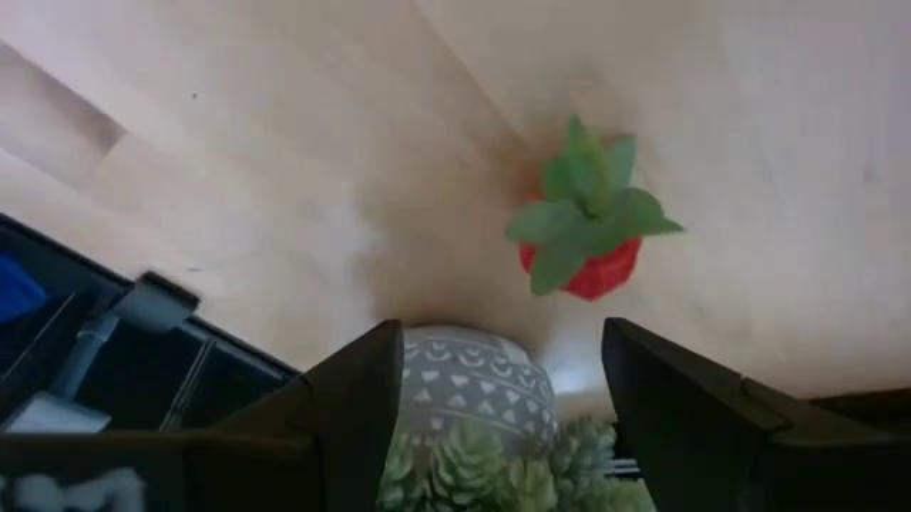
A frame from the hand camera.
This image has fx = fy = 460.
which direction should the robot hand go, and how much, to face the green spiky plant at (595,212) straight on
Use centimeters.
Right by 2.2 cm / up by 2.8 cm.
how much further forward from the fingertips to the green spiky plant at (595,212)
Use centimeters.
1.0 cm.
